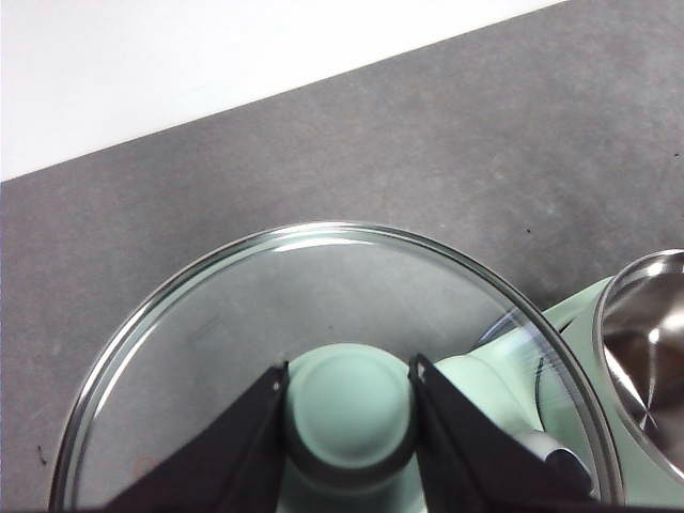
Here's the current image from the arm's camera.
**Question:** How far away from the viewer does pixel 184,324 sit? Measure in m. Leave out the unit.
**Answer:** 0.171

**Question:** am i right that pixel 195,479 is further from camera than pixel 472,127
Yes or no?
**Answer:** no

**Question:** Pixel 279,249 and pixel 321,211: which is further from the camera?
**Answer:** pixel 321,211

**Question:** Depth to pixel 325,145, please. Measure in m. Leave out the unit.
**Answer:** 0.527

**Question:** Depth to pixel 50,390, please. Measure in m. Leave out the unit.
**Answer:** 0.374

